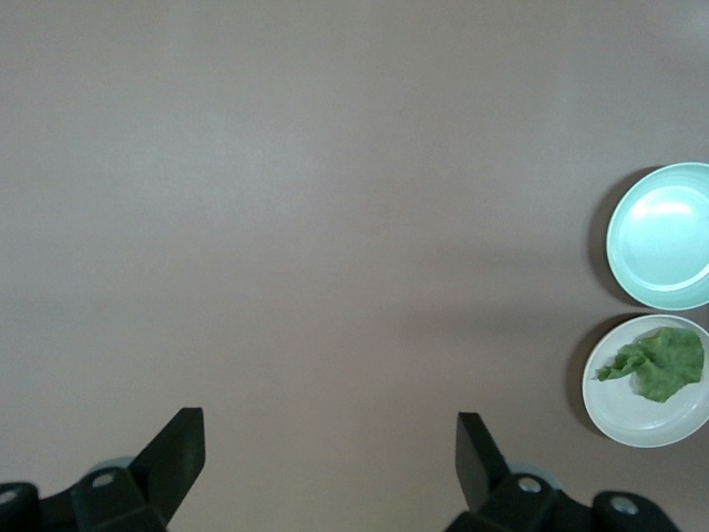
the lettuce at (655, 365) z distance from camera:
60.9 centimeters
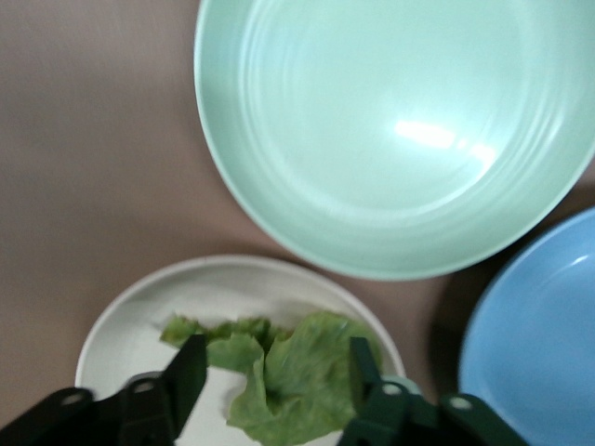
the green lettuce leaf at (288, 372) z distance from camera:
21.9 centimeters
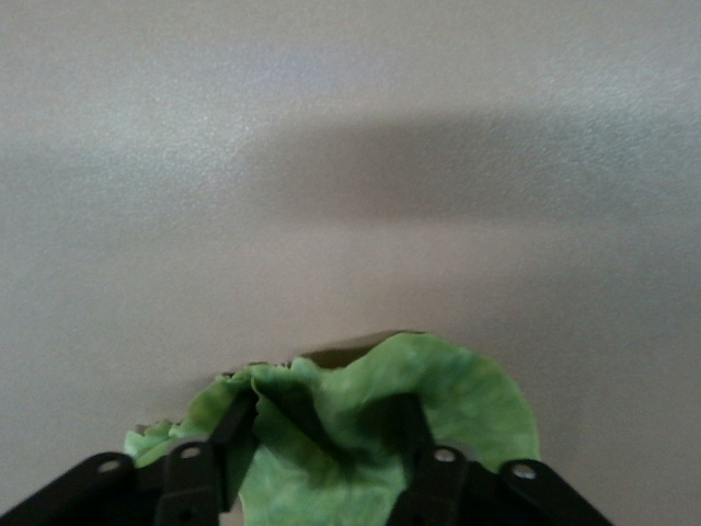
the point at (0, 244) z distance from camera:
14.1 centimeters
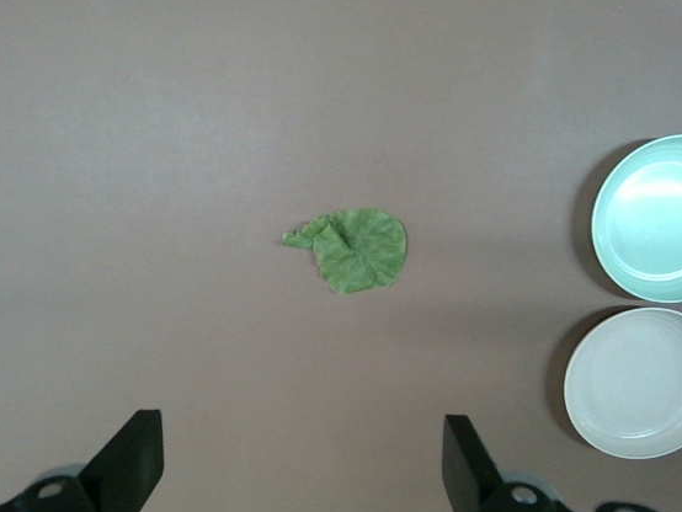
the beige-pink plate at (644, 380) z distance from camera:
60.9 centimeters
